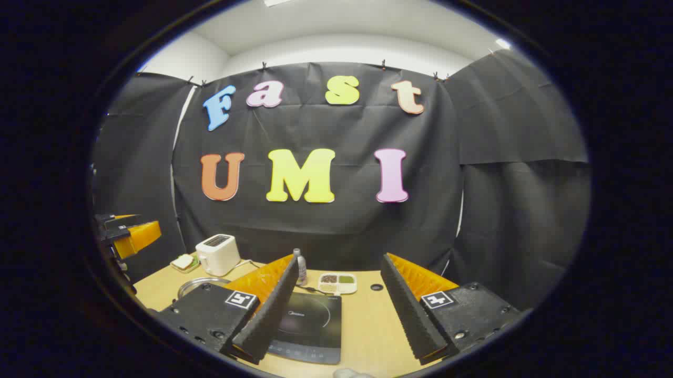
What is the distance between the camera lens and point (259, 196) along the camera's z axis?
2.809 ft

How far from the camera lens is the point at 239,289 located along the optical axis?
0.08 metres

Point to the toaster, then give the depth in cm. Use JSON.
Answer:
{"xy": [216, 254], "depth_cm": 55.1}

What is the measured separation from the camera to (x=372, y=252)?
33.20 inches

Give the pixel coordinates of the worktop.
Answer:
(362,326)

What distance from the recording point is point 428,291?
7.8 cm

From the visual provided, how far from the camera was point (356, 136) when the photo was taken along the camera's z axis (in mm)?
872

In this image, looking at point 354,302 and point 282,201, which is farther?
point 282,201

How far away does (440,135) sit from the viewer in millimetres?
840

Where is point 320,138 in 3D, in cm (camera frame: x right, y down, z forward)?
(-9.0, -33.5, 87.7)

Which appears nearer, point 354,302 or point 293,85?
point 354,302

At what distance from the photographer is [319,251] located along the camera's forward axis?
33.44 inches

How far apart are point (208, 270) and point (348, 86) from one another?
1390mm

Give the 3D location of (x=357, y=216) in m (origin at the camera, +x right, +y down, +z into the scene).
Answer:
(0.104, 0.132, 0.844)

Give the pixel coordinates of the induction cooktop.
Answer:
(307,327)

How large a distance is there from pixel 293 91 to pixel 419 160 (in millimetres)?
909

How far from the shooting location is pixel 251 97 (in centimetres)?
86.8

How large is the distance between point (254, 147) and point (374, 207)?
29.87 inches

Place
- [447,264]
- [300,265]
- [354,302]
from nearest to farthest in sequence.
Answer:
1. [354,302]
2. [300,265]
3. [447,264]

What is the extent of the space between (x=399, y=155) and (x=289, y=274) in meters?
0.86
